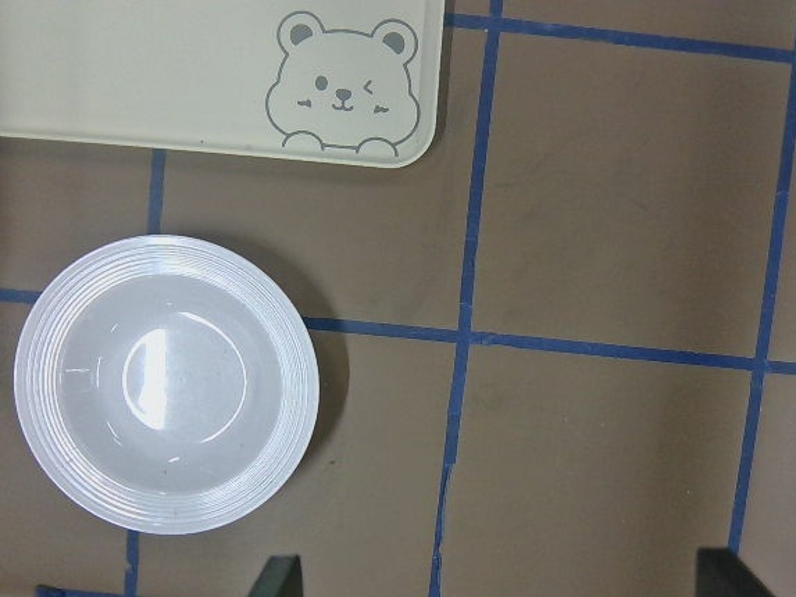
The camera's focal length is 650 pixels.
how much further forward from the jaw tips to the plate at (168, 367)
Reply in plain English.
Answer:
In the pointing direction, the distance still to close between the jaws and the plate at (168, 367) is 34.2 centimetres.
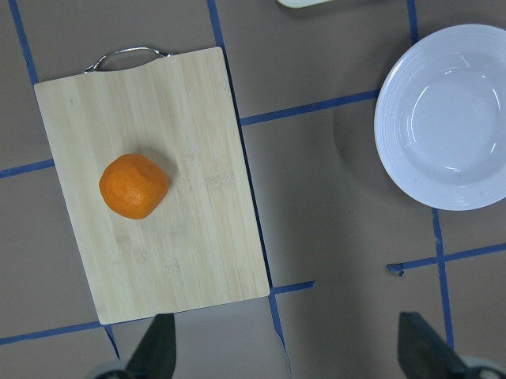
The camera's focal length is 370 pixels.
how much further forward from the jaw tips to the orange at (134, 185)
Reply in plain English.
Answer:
In the pointing direction, the distance still to close between the jaws and the orange at (134, 185) is 26.4 centimetres.
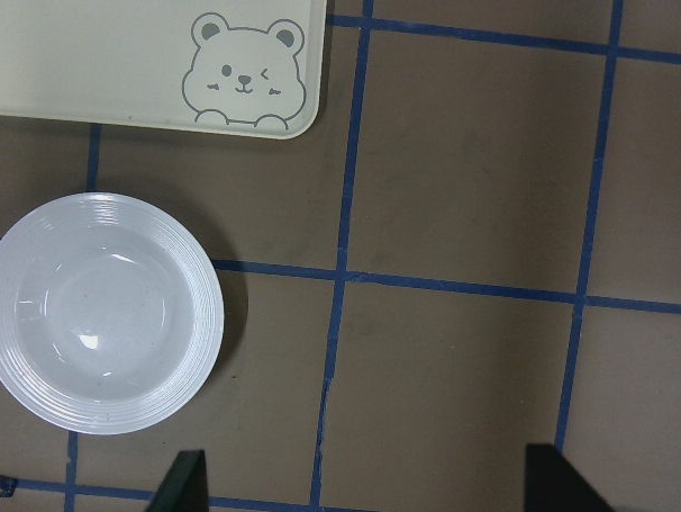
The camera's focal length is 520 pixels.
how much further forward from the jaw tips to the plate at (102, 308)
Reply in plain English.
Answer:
In the pointing direction, the distance still to close between the jaws and the plate at (102, 308) is 34.4 centimetres.
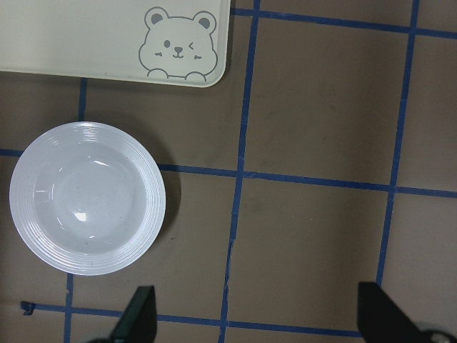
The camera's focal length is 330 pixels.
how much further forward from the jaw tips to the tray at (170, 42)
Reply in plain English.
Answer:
In the pointing direction, the distance still to close between the jaws and the tray at (170, 42) is 35.4 centimetres.
